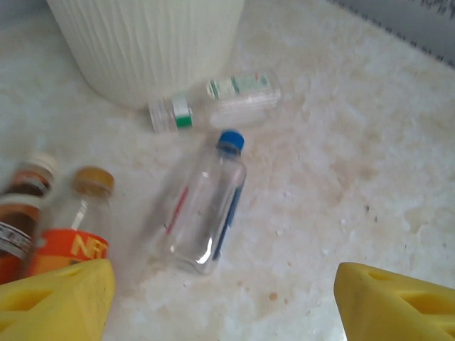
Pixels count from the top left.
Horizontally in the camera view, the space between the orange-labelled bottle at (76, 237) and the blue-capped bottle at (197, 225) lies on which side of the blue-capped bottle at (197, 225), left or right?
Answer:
left
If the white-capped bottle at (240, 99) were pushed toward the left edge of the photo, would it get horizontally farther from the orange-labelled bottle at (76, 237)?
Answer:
no
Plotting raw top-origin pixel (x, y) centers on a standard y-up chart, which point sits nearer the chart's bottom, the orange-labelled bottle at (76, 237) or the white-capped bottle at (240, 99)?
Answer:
the white-capped bottle
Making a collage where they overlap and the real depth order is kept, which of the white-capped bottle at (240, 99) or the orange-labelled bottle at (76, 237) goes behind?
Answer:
the white-capped bottle
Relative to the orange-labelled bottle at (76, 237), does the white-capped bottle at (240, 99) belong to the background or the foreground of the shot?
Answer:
the background
